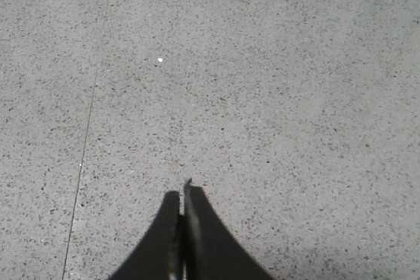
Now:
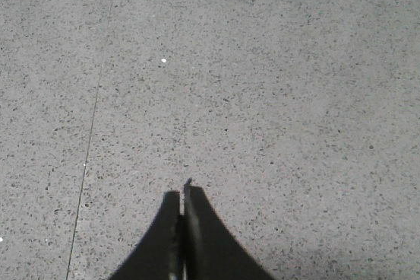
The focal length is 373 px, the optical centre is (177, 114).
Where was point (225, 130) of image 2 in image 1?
[222, 129]
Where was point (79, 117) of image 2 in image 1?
[75, 117]
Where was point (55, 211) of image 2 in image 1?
[51, 211]
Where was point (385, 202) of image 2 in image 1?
[381, 200]
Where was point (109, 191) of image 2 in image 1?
[105, 191]
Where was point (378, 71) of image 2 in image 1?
[374, 70]
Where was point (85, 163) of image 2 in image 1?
[81, 163]
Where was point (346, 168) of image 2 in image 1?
[342, 167]
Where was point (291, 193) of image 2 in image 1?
[287, 192]
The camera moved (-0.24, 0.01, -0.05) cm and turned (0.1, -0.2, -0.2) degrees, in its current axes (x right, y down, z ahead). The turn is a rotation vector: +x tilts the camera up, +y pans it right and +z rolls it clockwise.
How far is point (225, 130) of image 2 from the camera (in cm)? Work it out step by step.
Match in image 1: (222, 129)
Lens distortion: small
Corrected for the turn = (222, 129) rotated by (-0.1, 0.2, 0.2) degrees = (223, 130)
Parallax in x = 223 - 225 = -2 px, too small to triangulate
Estimated depth ≈ 32.9 cm
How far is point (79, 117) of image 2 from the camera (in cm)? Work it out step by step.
Match in image 1: (75, 117)
Lens distortion: small
Corrected for the turn = (75, 117) rotated by (-0.1, 0.2, 0.2) degrees = (76, 117)
Parallax in x = 76 - 79 = -3 px, too small to triangulate
Estimated depth ≈ 34.5 cm
